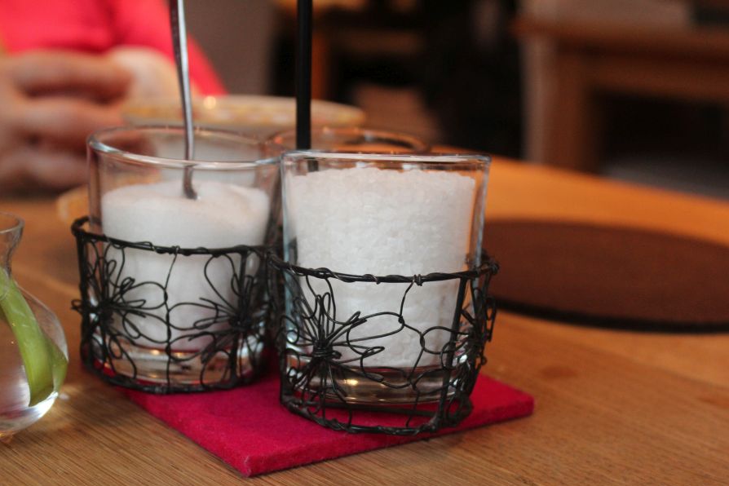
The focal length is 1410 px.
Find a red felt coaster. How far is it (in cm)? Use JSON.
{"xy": [292, 434], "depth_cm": 40.5}
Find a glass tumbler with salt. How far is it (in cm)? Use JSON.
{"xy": [380, 276], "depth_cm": 38.9}
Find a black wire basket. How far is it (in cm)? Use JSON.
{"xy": [357, 352], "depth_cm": 39.7}
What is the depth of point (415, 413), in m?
0.410
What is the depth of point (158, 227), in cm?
41.6
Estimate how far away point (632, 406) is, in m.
0.459
